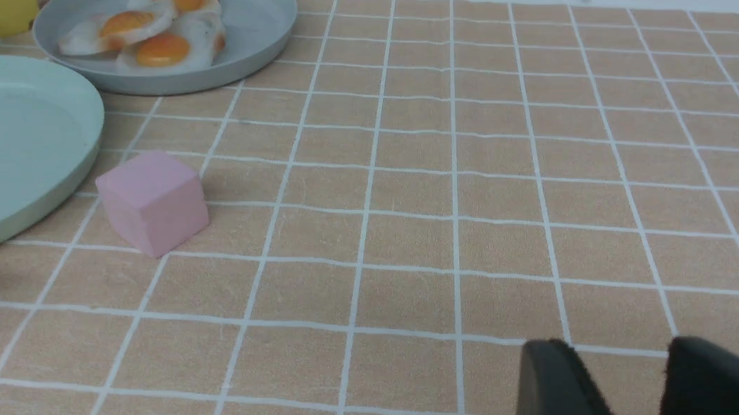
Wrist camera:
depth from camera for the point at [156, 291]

11.7 in

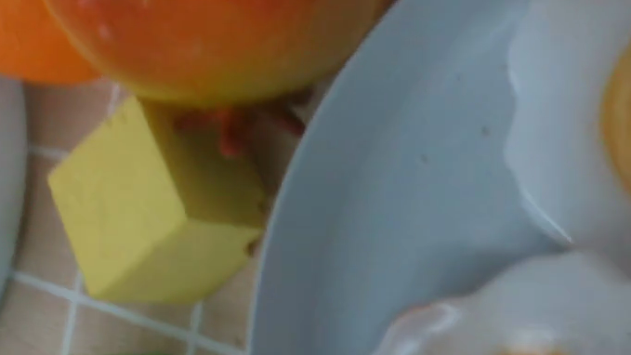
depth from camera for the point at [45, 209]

10.6 in

